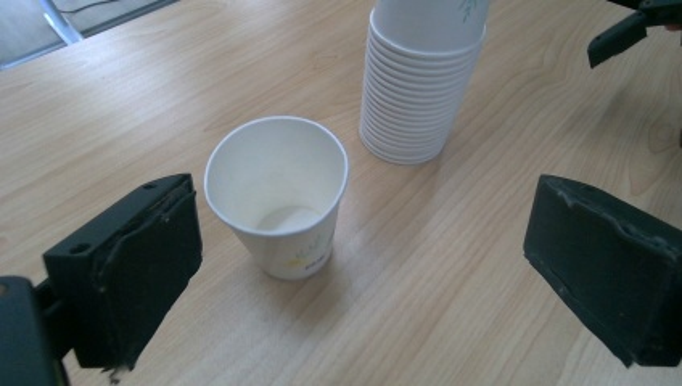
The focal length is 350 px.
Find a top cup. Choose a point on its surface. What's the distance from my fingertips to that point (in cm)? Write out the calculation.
Where the fingertips would meet: pixel (372, 213), depth ≈ 11.2 cm
Top cup: pixel (427, 26), depth ≈ 18.6 cm
Ahead = object depth - fingertip depth = 18.6 - 11.2 = 7.4 cm
Right of the fingertips ≈ 3.6 cm
Down from the fingertips ≈ -9.6 cm
Distance = √(ahead² + right² + down²) = √(7.4² + 3.6² + (-9.6)²) = 12.6 cm
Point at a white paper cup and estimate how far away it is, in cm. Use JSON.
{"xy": [275, 179], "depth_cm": 23.0}
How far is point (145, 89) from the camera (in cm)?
32.6
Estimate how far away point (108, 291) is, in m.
0.06
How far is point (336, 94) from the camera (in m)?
0.33
